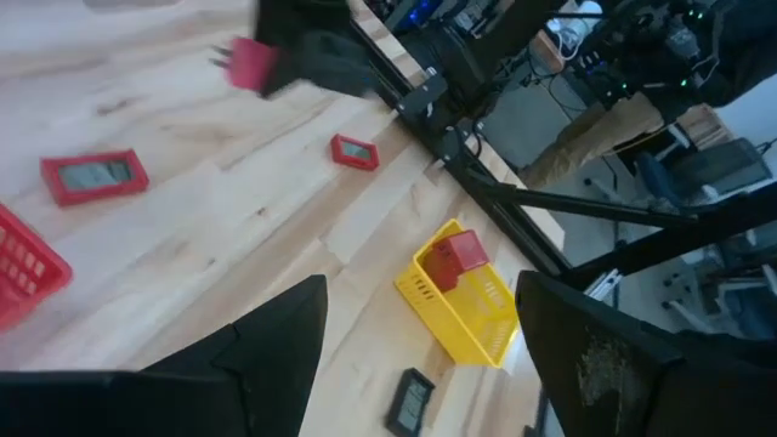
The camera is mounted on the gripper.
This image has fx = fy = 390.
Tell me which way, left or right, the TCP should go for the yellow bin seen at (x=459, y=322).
Right, as far as I can tell.
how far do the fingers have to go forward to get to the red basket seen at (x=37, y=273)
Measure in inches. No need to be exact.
5 in from the fingertips.
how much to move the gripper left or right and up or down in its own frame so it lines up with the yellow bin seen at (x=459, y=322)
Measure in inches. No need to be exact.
You'd move 2 in to the right and 7 in down.
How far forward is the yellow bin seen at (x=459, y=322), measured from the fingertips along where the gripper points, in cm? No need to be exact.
26 cm ahead.
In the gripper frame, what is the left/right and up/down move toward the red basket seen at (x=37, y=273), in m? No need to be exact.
The alignment correction needed for the red basket seen at (x=37, y=273) in the gripper frame is 0.23 m to the left and 0.06 m down.
